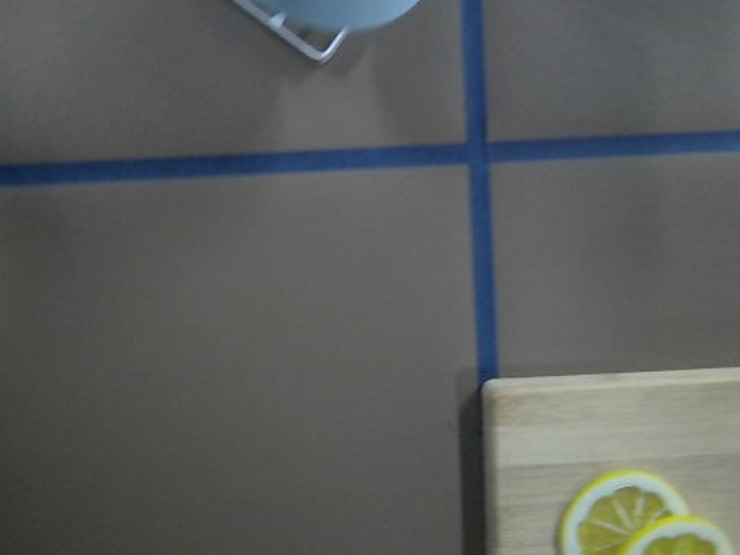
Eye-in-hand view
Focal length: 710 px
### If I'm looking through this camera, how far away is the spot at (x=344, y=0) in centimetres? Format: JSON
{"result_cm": 21.5}

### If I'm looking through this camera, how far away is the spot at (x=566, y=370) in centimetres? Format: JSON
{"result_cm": 33.7}

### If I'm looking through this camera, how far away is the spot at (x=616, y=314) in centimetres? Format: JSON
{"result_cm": 33.7}

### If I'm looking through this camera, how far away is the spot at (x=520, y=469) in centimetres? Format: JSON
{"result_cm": 32.4}

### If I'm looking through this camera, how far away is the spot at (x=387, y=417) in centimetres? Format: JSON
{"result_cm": 33.3}

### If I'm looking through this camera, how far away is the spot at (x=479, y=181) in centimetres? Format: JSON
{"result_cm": 32.7}

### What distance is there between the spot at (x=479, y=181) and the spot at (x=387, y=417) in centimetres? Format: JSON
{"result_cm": 11.8}

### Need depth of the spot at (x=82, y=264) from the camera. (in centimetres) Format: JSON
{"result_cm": 31.7}

